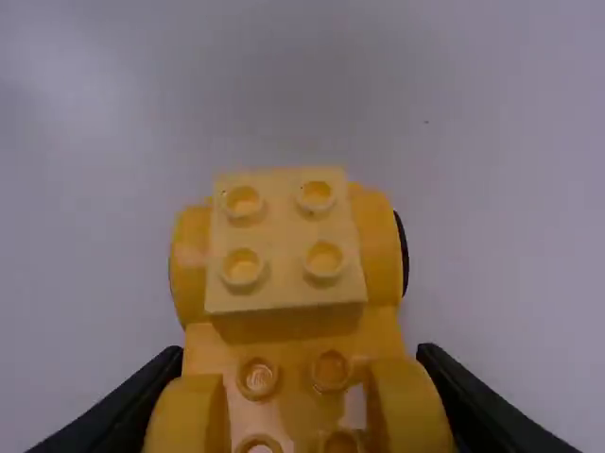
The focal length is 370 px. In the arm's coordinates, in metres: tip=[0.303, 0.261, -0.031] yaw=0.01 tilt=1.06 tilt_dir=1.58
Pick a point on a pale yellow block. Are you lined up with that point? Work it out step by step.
Pale yellow block: pixel (283, 275)
Going straight down, the gripper lands at: (306, 366)
Offset right in the picture ≈ -0.004 m
Offset up in the picture ≈ 0.009 m
Picture right, in the arm's axes = (cos(yaw), sin(yaw)) = (cos(0.01), sin(0.01)) = (1.000, 0.010)
Picture up, in the arm's axes = (-sin(yaw), cos(yaw)) = (-0.010, 1.000)
Move = offset right × picture right + offset up × picture up = -0.004 × (1.000, 0.010) + 0.009 × (-0.010, 1.000) = (-0.004, 0.009) m
Target = tip + move = (0.303, 0.261) + (-0.004, 0.009) = (0.299, 0.270) m
Distance to move = √((-0.004)² + 0.009²) = 0.010 m
Lined up (within 0.02 m)? 0.010 < 0.02, so yes
